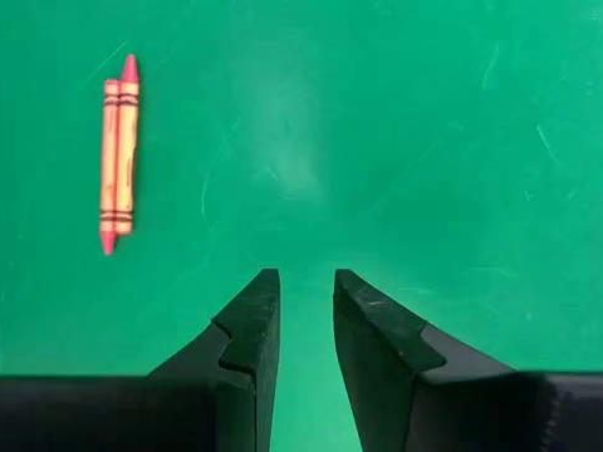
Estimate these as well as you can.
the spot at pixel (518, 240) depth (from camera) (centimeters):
18.9
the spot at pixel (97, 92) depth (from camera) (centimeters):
20.9
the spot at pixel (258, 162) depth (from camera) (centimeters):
20.2
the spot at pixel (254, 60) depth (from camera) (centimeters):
19.6
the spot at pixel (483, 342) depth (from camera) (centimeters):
19.6
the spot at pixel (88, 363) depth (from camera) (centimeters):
23.1
